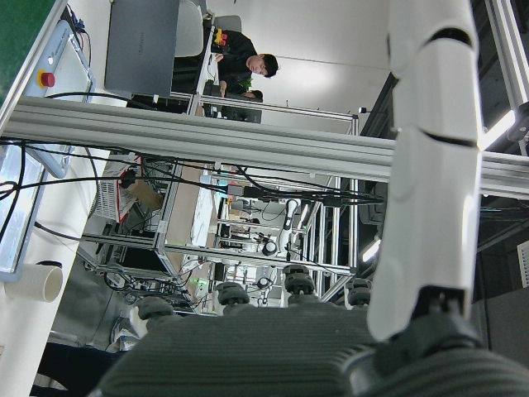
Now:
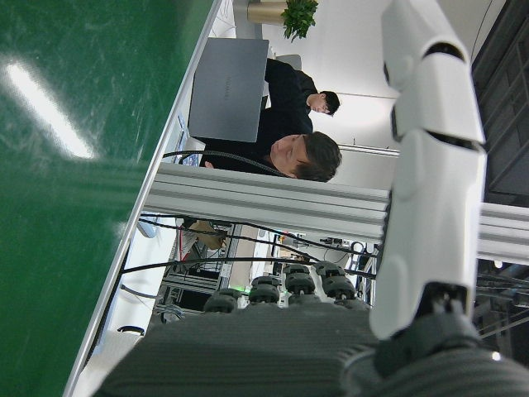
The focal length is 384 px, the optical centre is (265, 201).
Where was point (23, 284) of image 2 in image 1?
out of view
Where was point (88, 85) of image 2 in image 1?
out of view
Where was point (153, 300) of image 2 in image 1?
[76, 243]
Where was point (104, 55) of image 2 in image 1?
out of view
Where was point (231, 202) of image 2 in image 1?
[103, 128]
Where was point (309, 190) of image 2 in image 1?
[168, 119]
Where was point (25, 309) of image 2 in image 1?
out of view
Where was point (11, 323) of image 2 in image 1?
out of view
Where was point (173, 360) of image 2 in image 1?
on the gripper
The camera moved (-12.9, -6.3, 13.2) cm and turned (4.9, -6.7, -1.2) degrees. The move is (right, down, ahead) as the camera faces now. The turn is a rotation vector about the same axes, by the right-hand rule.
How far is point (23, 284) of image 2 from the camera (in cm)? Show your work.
In image 1: out of view, so can't triangulate
Depth by eye: about 18.5 cm
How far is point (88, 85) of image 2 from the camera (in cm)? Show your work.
In image 1: out of view, so can't triangulate
Depth by eye: about 21.5 cm
